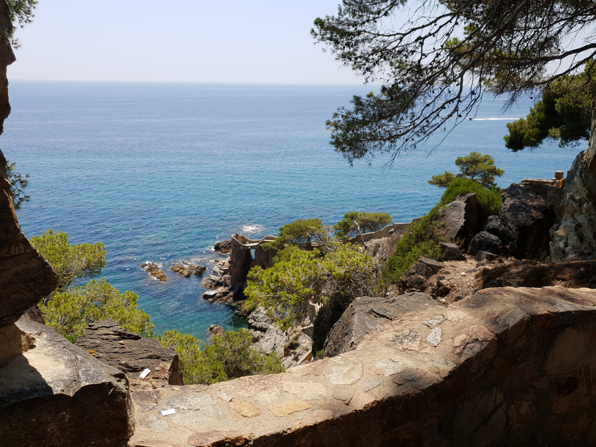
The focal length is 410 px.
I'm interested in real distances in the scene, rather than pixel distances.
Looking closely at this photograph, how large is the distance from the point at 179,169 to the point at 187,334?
62.7 m

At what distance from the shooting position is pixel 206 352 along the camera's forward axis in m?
14.0

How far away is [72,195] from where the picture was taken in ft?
168

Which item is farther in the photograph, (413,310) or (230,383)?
(413,310)

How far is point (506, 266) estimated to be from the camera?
8055mm

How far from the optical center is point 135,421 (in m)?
2.48

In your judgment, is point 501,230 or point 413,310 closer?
point 413,310

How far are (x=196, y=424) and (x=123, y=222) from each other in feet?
146

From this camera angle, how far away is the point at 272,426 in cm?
241

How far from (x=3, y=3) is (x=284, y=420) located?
274 centimetres

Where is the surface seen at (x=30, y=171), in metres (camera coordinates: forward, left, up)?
(60.53, 39.32, 7.63)

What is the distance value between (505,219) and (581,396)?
9.25 m

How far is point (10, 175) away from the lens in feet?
29.2

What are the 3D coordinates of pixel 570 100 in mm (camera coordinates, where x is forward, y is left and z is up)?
(13477, -8904, 4029)

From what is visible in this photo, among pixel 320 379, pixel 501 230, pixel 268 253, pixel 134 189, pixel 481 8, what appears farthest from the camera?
pixel 134 189

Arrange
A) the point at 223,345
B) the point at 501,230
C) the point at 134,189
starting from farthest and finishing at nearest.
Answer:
the point at 134,189 → the point at 223,345 → the point at 501,230

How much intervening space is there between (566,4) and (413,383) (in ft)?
28.5

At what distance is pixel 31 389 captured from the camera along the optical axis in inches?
81.4

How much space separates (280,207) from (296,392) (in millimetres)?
46546

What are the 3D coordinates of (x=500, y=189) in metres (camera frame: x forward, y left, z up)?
(19.67, -9.66, 1.63)

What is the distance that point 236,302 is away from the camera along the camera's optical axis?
29.3 m

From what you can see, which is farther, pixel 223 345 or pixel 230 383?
pixel 223 345

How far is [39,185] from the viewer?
2126 inches
